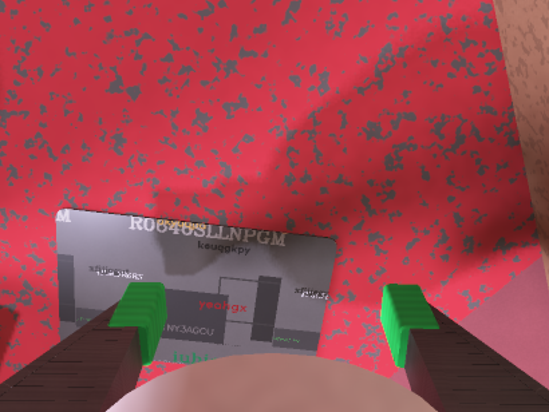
- Would you say the card near x=202, y=281 sits under 80 millimetres away from the camera?
(A) Yes
(B) No
- (B) No
- Would you say the spot at x=316, y=193 sits under 200 millimetres away from the camera?
(A) No
(B) Yes
- (B) Yes
- Would you say the spot at x=319, y=205 sits under 100 millimetres away from the camera?
(A) Yes
(B) No
- (B) No
- Would you say the spot at x=423, y=44 sits under 50 millimetres away from the camera?
(A) No
(B) Yes
- (A) No
- Would you say the spot at x=102, y=119 sits under 65 millimetres away from the camera?
(A) No
(B) Yes
- (A) No
- Would you say the spot at x=168, y=368 sits under 80 millimetres away from the camera?
(A) Yes
(B) No
- (B) No
- does the spot at x=426, y=96 exceed 300 millimetres in distance from the camera
(A) No
(B) Yes
- (A) No
- How far does the spot at x=347, y=22 lie from the point of view of this shot?
(A) 296 millimetres
(B) 117 millimetres
(C) 186 millimetres
(D) 73 millimetres
- (B) 117 millimetres
